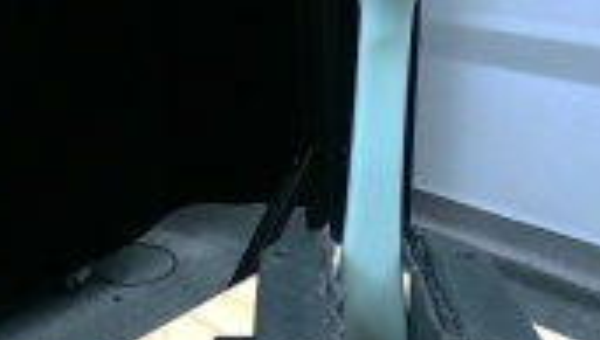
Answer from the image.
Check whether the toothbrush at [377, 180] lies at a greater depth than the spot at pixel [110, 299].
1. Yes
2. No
2
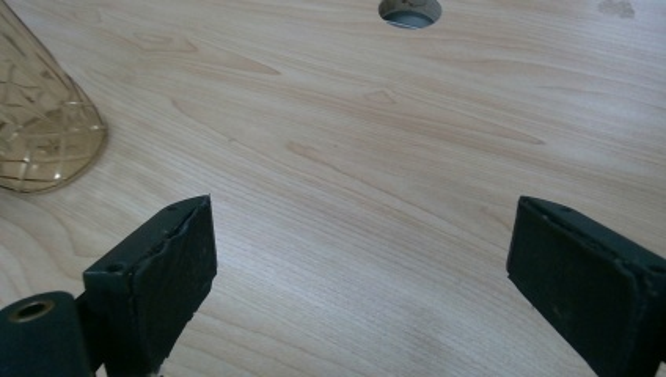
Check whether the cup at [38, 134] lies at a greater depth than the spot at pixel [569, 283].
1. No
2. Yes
2
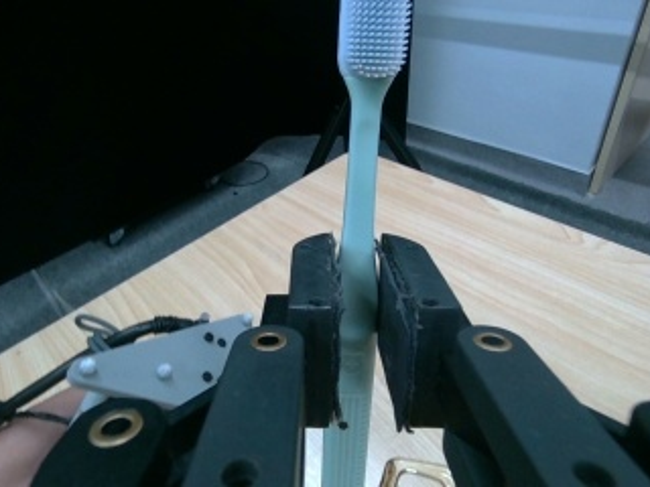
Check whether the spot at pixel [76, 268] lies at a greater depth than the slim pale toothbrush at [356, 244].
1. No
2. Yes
2
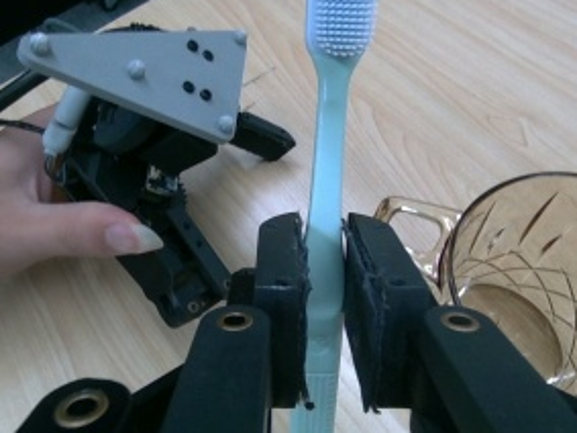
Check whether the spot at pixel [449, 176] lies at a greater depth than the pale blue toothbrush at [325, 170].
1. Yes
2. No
1
